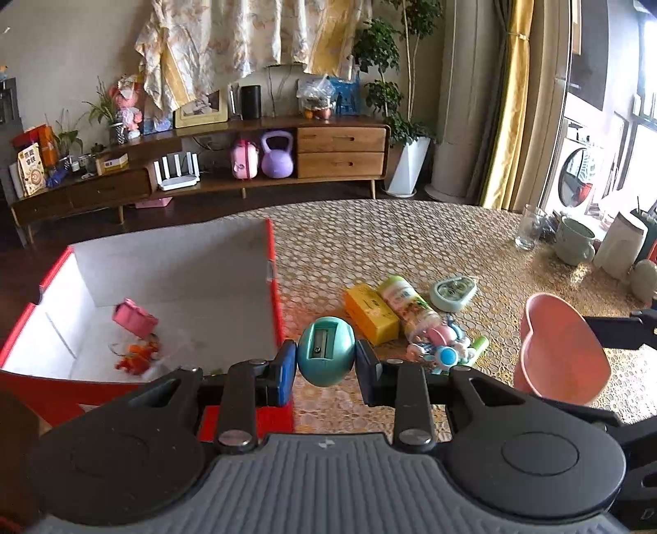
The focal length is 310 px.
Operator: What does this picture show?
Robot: A black gripper holds a teal egg-shaped object above a table with an open box and assorted small items, with a living room sideboard and plants in the background.
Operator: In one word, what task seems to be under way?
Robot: Tidying
Operator: How far from the camera would you say the red cardboard box at (275, 312) is? [metres]
Robot: 0.223
Operator: How far is the stiff teal egg-shaped plastic sharpener at (326, 356) from me, looking through this camera? [metres]
Robot: 0.137
Operator: Estimate the distance between the camera and the surface at (70, 240). [metres]
Robot: 1.435
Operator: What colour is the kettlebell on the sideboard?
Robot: The kettlebell is purple.
